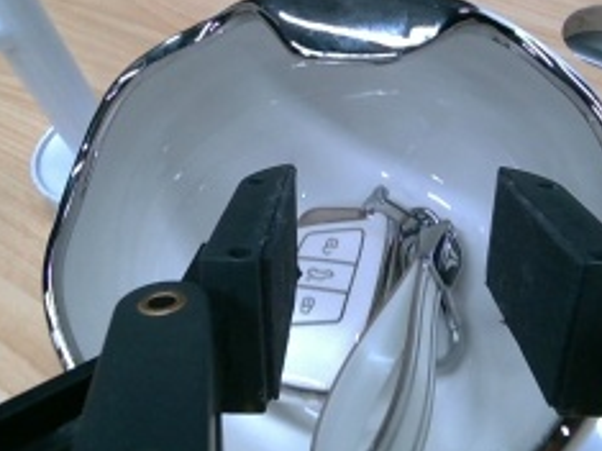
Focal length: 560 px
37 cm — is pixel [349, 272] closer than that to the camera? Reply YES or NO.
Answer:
YES
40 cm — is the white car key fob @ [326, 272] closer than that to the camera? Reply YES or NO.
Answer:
YES
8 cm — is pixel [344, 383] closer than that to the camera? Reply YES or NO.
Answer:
NO
